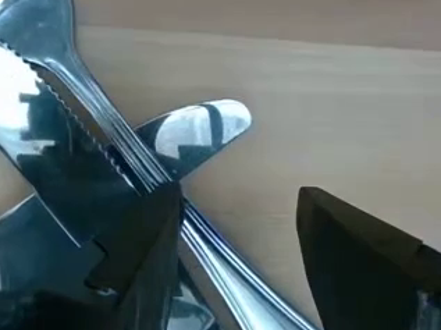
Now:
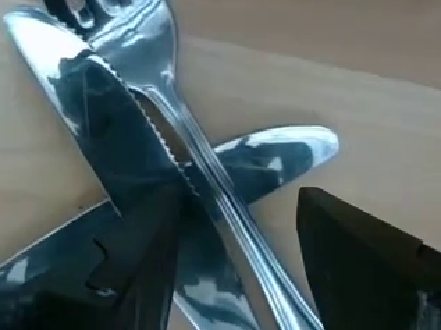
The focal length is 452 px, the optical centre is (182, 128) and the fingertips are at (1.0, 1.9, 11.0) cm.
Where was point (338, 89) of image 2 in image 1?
[244, 59]
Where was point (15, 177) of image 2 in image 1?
out of view
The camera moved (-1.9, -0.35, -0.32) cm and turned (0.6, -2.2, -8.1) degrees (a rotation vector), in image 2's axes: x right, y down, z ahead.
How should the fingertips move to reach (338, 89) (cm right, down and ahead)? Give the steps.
Same point in image 1: (244, 59)
Lens distortion: small
With the camera's turn undone = (244, 59) rotated by (-0.6, 2.2, 8.1) degrees = (270, 74)
Disparity in x = 270 - 338 = -68 px
Pixels from centre = 270 - 182 = 88 px
Depth = (focal length * move right - pixels from centre * move ahead) / disparity = (452 * (-1.9) - 88 * (-0.32)) / (-68) = (-858.8 - (-28.16)) / (-68) = -830.64 / (-68) = 12.2 cm
Right of the camera = (x - centre x) * depth / focal length = (338 - 182) * 12.2 / 452 = 4.2 cm
Down from the camera = (y - centre y) * depth / focal length = (89 - 128) * 12.2 / 452 = -1.1 cm
From the fingertips = (right, down, depth) - fingertips = (4.2, -1.1, 12.2) - (1.0, 1.9, 11.0) = (3.2, -3.0, 1.2) cm
Between the fingers? no
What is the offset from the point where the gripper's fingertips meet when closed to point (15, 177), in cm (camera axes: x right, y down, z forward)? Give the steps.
Same point in image 1: out of view, so can't triangulate
Estimated depth: about 11.1 cm
Right of the camera = (x - centre x) * depth / focal length = (15 - 182) * 11.1 / 452 = -4.1 cm
Down from the camera = (y - centre y) * depth / focal length = (177 - 128) * 11.1 / 452 = 1.2 cm
From the fingertips = (right, down, depth) - fingertips = (-4.1, 1.2, 11.1) - (1.0, 1.9, 11.0) = (-5.1, -0.7, 0.1) cm
Between the fingers? no
